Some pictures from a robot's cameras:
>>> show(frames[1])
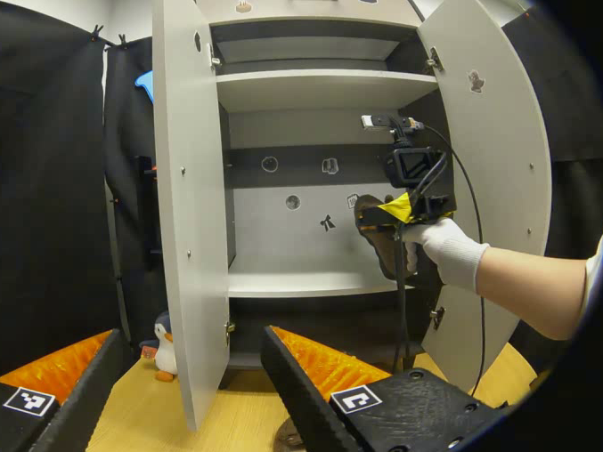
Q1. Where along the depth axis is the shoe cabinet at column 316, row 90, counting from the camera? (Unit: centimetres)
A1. 55.3

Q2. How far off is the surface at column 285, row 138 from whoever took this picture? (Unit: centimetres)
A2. 72.2

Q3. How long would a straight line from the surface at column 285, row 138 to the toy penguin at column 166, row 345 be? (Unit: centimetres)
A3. 67.1

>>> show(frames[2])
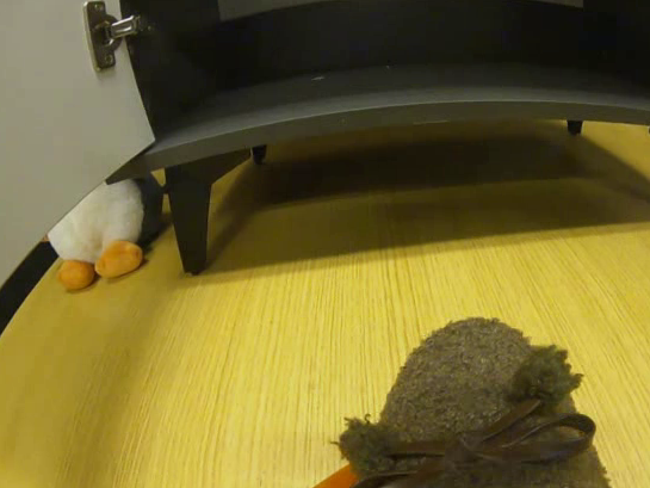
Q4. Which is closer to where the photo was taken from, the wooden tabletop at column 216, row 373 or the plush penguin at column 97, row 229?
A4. wooden tabletop

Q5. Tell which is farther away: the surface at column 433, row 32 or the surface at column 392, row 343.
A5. surface at column 433, row 32

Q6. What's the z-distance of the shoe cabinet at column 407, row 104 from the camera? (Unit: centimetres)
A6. 19.8

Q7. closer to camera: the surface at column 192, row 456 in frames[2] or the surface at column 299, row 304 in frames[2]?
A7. surface at column 192, row 456 in frames[2]

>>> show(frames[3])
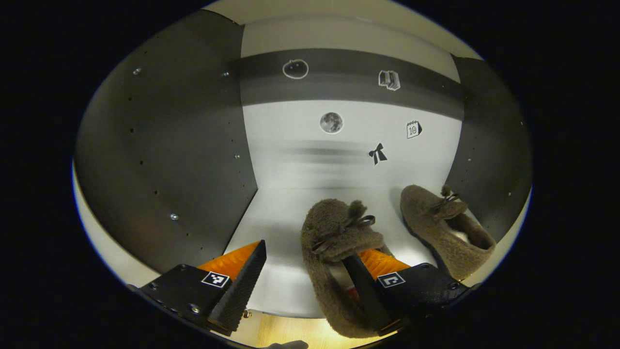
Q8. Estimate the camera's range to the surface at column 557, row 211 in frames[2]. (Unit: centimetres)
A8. 27.9

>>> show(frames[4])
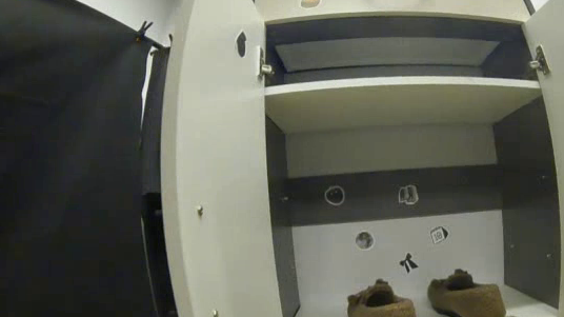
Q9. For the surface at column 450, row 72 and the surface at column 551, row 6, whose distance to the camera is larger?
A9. surface at column 450, row 72

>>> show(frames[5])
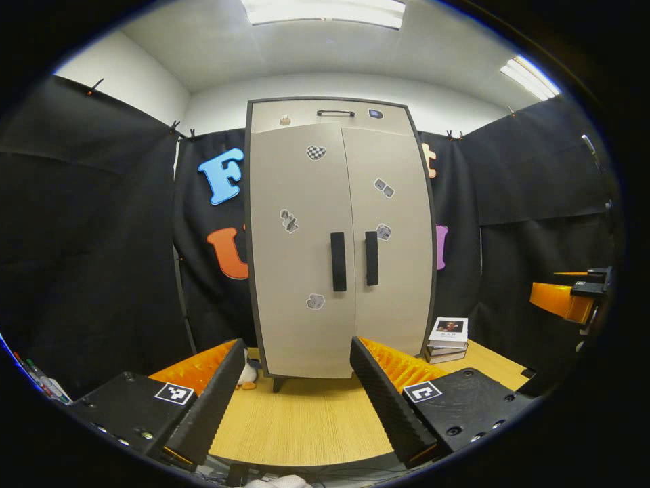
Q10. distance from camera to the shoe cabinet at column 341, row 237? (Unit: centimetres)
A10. 46.5

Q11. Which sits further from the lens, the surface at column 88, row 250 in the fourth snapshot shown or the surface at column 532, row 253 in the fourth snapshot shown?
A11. surface at column 88, row 250 in the fourth snapshot shown

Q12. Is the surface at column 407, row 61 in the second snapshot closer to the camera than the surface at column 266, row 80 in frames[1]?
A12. yes

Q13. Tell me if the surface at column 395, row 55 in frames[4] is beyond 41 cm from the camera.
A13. yes

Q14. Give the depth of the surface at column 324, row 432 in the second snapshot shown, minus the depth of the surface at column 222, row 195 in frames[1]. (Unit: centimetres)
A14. -28.2

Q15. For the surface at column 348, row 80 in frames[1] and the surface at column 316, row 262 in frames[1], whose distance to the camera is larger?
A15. surface at column 316, row 262 in frames[1]

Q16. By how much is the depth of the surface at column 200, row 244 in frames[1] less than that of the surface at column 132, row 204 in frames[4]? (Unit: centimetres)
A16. 60.8

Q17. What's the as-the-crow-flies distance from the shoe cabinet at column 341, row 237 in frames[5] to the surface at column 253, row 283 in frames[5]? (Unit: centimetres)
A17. 23.3

